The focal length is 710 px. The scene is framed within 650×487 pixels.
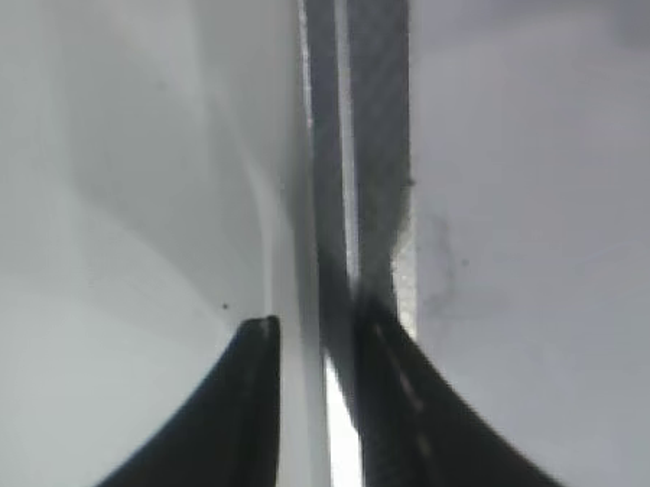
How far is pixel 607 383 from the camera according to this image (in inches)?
5.40

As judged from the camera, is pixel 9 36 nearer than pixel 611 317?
Yes

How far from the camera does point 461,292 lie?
127 mm

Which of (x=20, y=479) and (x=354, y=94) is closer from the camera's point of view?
(x=354, y=94)

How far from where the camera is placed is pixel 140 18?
0.346 feet

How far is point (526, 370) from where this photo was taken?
135 millimetres

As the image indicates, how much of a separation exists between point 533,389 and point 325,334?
41 millimetres

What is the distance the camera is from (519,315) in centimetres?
13.0

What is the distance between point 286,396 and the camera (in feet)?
0.452

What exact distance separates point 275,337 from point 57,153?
0.046 m

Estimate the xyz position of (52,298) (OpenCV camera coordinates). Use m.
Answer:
(-0.048, 0.010, 0.125)

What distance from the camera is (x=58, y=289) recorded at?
124mm

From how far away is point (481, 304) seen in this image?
128 mm

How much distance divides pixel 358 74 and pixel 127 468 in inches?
2.49

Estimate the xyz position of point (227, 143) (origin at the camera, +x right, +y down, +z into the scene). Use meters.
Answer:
(-0.016, -0.016, 0.115)

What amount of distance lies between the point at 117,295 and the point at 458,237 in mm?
60

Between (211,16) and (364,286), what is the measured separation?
0.169ft

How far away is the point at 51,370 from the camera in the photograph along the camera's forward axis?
5.17 inches

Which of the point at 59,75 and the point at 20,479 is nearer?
the point at 59,75

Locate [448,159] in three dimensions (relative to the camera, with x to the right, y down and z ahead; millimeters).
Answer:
(20, -14, 116)

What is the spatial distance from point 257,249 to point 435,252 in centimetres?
3.1
